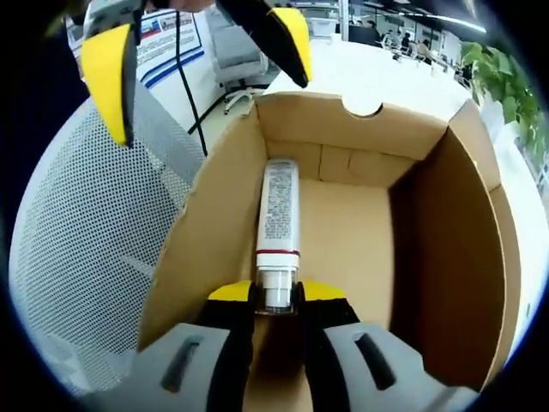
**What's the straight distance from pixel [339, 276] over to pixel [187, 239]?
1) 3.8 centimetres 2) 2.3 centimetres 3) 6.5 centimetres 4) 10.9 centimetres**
4)

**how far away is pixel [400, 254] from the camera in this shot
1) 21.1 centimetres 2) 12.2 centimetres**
2)

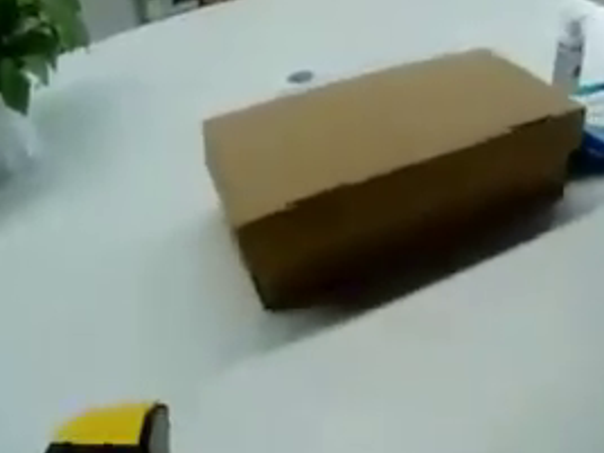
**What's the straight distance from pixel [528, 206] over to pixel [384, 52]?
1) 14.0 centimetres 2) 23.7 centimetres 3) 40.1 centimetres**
3)

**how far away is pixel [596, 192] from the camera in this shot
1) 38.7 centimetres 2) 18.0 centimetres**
1)

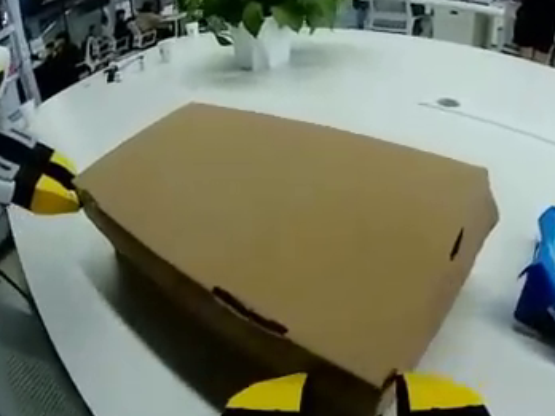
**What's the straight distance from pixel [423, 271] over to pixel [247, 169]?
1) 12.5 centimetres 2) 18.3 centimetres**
1)

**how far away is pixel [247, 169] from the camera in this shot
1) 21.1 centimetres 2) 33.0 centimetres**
1)

